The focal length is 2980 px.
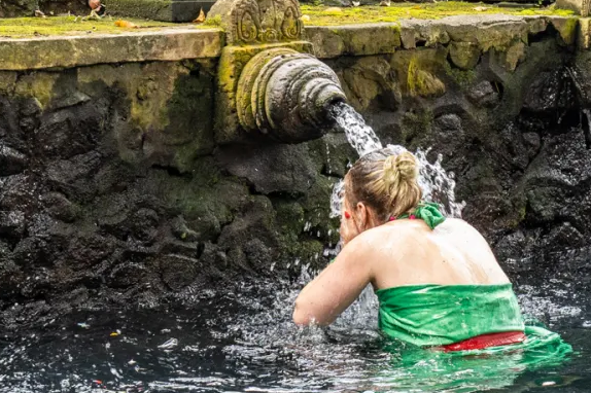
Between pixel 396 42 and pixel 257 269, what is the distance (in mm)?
1527

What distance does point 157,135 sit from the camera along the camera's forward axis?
14041 mm

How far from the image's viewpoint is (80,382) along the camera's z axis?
11.6 m

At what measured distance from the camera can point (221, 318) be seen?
13558 millimetres

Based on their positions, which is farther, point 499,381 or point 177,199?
point 177,199

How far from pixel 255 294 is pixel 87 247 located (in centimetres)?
97

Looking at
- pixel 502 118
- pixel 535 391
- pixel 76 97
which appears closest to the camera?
pixel 535 391

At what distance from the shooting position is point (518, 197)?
16384 millimetres

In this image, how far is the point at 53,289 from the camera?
13493 millimetres

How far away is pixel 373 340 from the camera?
11947 mm

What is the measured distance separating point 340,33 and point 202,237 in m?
1.35

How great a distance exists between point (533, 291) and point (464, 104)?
1.66 meters

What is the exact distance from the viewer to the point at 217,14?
14.4 m

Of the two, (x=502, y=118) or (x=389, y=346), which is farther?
(x=502, y=118)

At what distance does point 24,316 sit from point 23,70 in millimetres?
1091

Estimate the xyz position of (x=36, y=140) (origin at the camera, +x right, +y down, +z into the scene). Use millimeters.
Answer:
(-1157, -251, 13385)

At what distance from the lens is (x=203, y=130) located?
14.3 meters

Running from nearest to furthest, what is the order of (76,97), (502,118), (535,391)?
(535,391) < (76,97) < (502,118)

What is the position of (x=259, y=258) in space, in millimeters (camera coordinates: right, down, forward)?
(-173, 305, 14608)

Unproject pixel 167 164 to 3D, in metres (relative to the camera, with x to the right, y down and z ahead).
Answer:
(-0.61, -0.15, 14.16)

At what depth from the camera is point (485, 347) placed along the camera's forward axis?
11199 millimetres

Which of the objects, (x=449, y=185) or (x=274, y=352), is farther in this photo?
(x=449, y=185)

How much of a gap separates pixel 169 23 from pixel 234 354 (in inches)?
121
